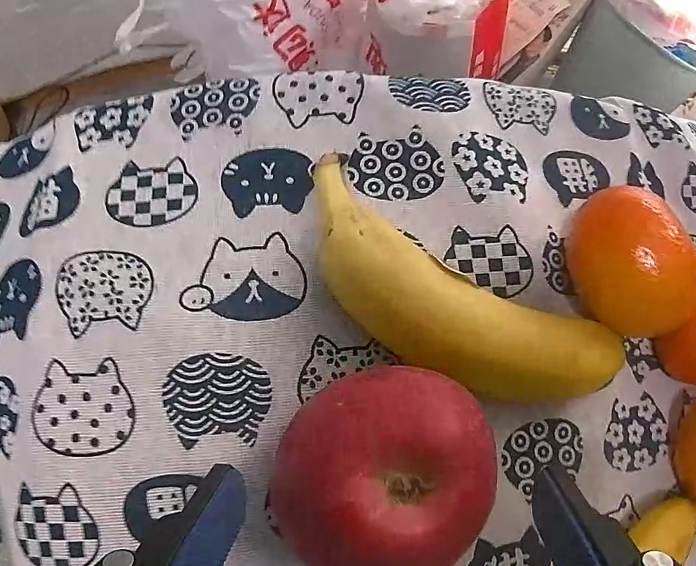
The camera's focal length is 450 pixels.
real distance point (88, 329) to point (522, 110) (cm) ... 22.5
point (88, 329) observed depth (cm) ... 15.3
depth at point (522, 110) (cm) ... 21.1
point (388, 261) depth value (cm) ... 15.9
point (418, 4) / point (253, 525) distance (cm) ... 52.8
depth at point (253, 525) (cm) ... 14.1
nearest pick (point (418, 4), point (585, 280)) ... point (585, 280)
